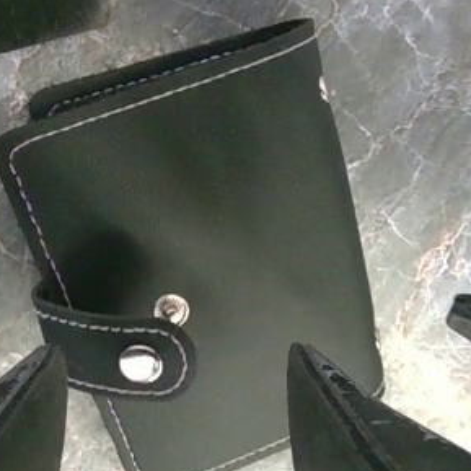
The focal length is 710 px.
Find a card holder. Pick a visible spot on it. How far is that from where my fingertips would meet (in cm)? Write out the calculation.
Where the fingertips would meet: pixel (174, 362), depth ≈ 14.9 cm
Card holder: pixel (175, 181), depth ≈ 16.0 cm
Forward = object depth - fingertip depth = 16.0 - 14.9 = 1.1 cm
Right of the fingertips ≈ 0.0 cm
Down from the fingertips ≈ -4.0 cm
Total distance = √(forward² + right² + down²) = √(1.1² + 0.0² + (-4.0)²) = 4.1 cm
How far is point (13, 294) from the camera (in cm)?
17.6
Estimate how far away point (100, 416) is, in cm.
19.4
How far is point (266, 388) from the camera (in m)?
0.185
